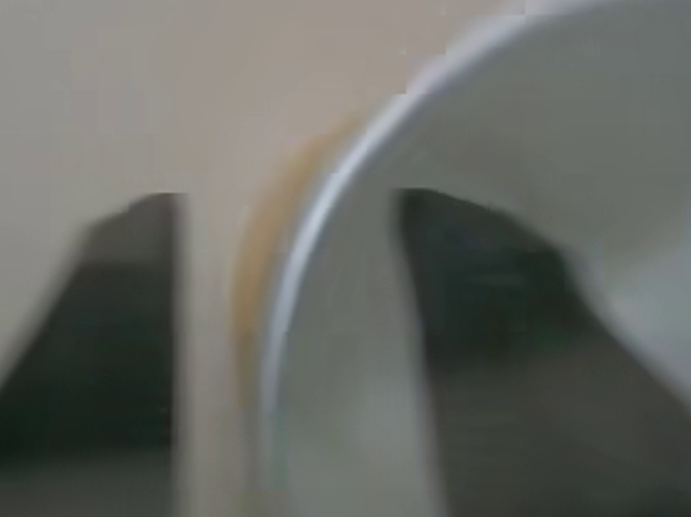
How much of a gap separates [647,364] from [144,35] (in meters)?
0.099

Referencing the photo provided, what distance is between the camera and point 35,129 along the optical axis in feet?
0.480

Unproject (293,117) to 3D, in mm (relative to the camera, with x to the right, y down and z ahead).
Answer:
(-8, -23, 159)

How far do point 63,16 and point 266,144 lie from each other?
38 mm

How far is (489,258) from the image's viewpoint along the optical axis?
0.275ft

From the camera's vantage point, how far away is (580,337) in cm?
7.7

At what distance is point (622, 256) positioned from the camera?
14.2 cm

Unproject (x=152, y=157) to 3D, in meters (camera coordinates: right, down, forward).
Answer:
(-0.030, -0.016, 0.152)

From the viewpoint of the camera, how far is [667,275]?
0.141m

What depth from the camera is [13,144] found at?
0.477 ft

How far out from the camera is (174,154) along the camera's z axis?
15.3 centimetres

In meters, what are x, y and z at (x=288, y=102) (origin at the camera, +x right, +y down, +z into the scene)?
(-0.009, -0.025, 0.158)

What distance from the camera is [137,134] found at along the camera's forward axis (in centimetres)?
15.1

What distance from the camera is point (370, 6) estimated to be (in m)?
0.160
